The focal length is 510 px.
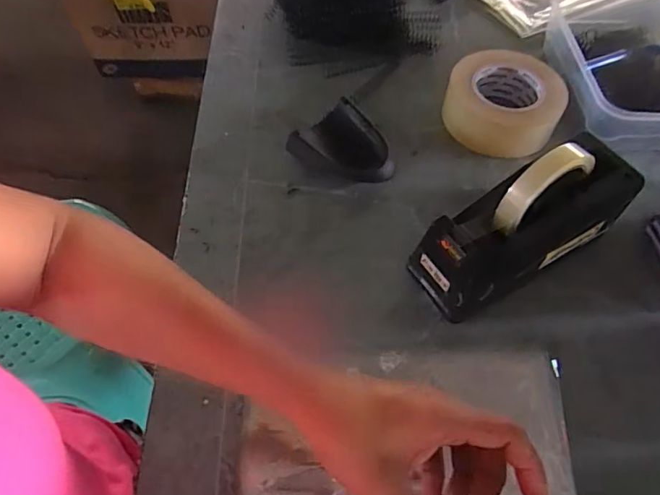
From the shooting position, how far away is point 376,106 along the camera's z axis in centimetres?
62.2

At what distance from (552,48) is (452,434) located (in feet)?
2.04

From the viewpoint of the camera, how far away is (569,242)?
18.49 inches

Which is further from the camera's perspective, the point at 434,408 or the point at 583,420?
the point at 583,420

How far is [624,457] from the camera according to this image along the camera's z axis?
41.5cm

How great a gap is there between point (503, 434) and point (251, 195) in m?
0.37

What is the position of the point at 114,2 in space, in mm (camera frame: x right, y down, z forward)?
(-667, -759, 1565)

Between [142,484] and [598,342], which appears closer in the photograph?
[142,484]

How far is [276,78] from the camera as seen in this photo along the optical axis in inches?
26.31

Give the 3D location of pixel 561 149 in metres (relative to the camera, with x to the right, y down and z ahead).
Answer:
(0.195, -0.082, 0.426)

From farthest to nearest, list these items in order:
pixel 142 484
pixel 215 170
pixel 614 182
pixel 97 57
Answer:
pixel 97 57
pixel 215 170
pixel 614 182
pixel 142 484

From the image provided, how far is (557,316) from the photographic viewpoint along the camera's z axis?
478 millimetres

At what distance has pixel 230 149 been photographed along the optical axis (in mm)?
585

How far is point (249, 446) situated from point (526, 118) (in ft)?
1.48

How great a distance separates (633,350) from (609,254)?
114mm

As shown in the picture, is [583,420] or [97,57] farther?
[97,57]

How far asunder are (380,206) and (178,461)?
30.9 centimetres

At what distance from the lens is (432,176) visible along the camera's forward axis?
0.57 m

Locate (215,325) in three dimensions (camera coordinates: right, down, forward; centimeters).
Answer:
(-6.5, 4.4, 28.5)

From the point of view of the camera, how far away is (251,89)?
2.128ft

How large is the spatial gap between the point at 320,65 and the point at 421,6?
206 mm

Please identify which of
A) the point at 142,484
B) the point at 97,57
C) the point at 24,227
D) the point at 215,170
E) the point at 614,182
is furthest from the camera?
the point at 97,57

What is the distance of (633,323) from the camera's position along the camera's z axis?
0.48 m
